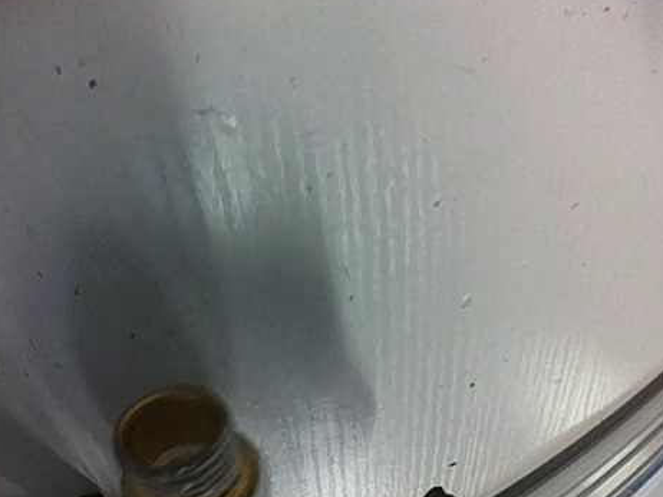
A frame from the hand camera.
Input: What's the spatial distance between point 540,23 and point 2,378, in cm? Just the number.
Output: 13.3
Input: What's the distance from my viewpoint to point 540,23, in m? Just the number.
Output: 0.097
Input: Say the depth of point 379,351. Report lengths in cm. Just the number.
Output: 10.8
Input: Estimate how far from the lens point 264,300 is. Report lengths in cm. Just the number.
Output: 9.0
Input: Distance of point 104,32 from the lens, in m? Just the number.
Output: 0.062
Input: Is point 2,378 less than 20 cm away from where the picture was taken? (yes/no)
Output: Yes.
